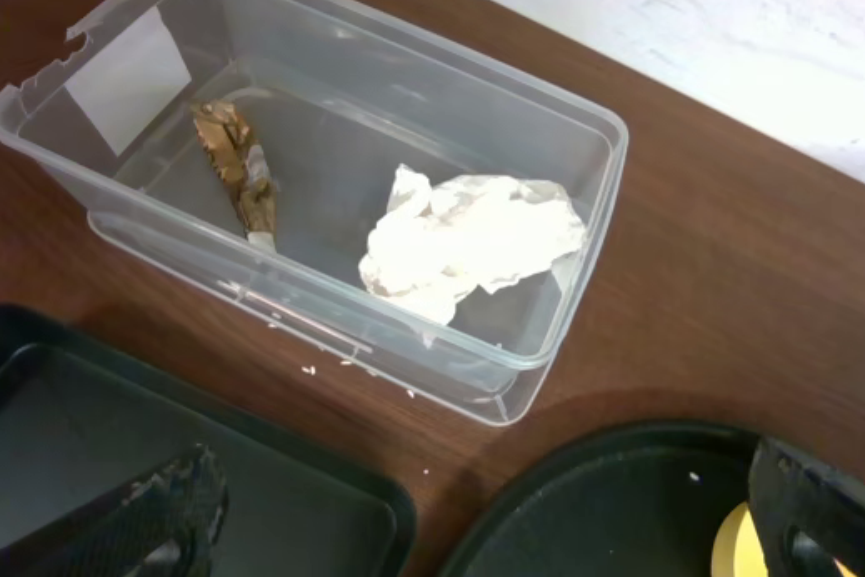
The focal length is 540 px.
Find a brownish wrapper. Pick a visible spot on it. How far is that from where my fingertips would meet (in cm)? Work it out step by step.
Where the fingertips would meet: at (486, 471), depth ≈ 9.5 cm
Brownish wrapper: at (232, 147), depth ≈ 38.5 cm
Ahead = object depth - fingertip depth = 38.5 - 9.5 = 29.0 cm
Right of the fingertips ≈ -18.5 cm
Down from the fingertips ≈ -12.8 cm
Straight-line distance = √(ahead² + right² + down²) = √(29.0² + (-18.5)² + (-12.8)²) = 36.7 cm
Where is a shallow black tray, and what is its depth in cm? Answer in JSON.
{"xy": [77, 417], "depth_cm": 30.9}
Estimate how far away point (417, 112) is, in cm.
42.1
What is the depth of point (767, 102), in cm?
49.9
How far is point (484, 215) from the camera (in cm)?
34.8
